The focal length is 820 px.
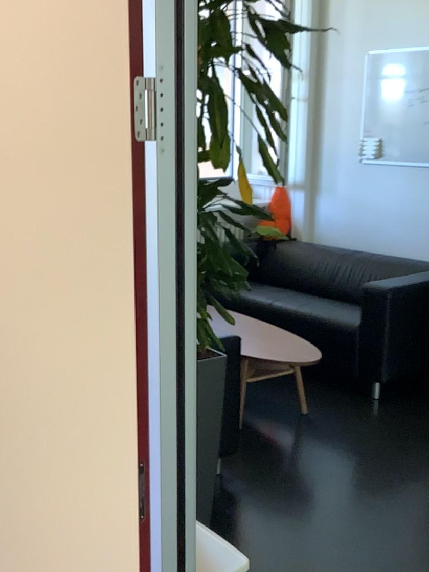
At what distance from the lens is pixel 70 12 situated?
1623 millimetres

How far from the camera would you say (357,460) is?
375 cm

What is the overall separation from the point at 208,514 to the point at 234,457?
0.85m

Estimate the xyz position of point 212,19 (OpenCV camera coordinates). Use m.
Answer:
(-0.01, -0.81, 2.53)

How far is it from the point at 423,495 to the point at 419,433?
691 mm

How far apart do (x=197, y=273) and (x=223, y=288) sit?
24 centimetres

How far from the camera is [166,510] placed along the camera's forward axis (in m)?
1.94

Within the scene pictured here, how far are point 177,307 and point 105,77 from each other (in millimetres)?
568

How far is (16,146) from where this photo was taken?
5.76 ft

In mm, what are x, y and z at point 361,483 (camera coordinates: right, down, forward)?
(633, 851, 3514)

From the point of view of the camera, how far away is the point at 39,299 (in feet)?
5.92

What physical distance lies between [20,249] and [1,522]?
70 centimetres

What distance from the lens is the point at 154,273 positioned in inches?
69.0

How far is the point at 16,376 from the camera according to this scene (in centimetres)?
188

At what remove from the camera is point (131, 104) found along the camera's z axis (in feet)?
5.40

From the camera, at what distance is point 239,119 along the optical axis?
2.67 meters

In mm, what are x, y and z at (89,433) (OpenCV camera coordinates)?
(-277, 328, 1801)
